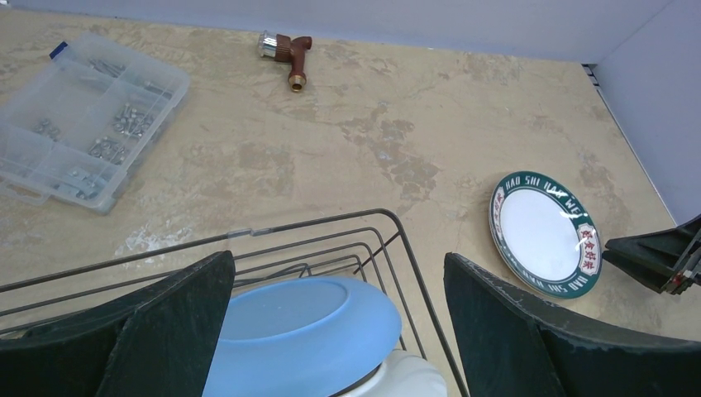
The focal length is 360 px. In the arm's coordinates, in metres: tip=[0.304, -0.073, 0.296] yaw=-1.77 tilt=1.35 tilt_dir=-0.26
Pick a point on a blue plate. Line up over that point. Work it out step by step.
Blue plate: pixel (312, 327)
Spot straight below the gripper: (293, 317)
Error right in the image ≈ 0.013 m
Error up in the image ≈ -0.008 m
Image right, in the arm's axes = (cos(yaw), sin(yaw)) = (cos(-1.77), sin(-1.77)) = (-0.198, -0.980)
Image up, in the arm's axes = (-sin(yaw), cos(yaw)) = (0.980, -0.198)
Move = error right * image right + error up * image up = 0.013 * (-0.198, -0.980) + (-0.008) * (0.980, -0.198) = (-0.010, -0.011) m
Goal = tip + move = (0.304, -0.073) + (-0.010, -0.011) = (0.294, -0.084) m
Length of the move = sqrt((-0.010)^2 + (-0.011)^2) = 0.015 m
Lined up already (within 0.02 m)? 0.015 < 0.02, so yes
